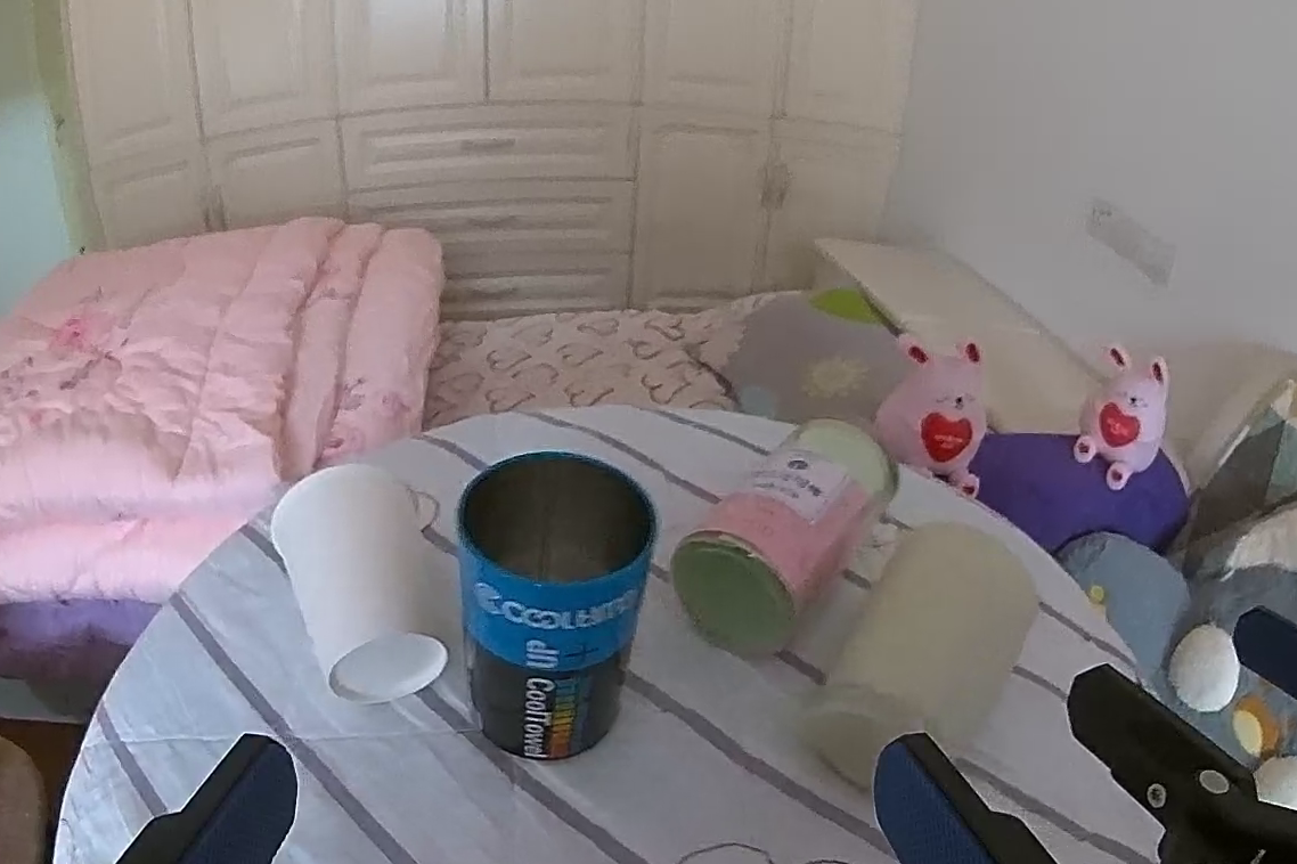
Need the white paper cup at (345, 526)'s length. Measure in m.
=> About 0.105 m, I think.
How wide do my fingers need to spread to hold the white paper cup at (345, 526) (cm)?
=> roughly 5.6 cm
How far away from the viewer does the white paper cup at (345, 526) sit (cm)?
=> Roughly 28.4 cm.
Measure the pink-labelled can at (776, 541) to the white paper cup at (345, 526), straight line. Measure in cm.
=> The distance is about 18.0 cm.
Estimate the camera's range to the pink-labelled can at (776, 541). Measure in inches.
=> Somewhere near 11.2 in.
